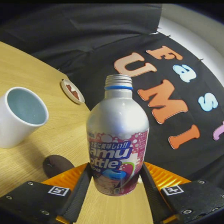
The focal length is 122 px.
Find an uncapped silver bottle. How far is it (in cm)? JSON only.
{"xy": [117, 139], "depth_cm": 10.3}
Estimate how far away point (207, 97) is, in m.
0.776
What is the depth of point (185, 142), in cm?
81.2
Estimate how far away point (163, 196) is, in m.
0.068
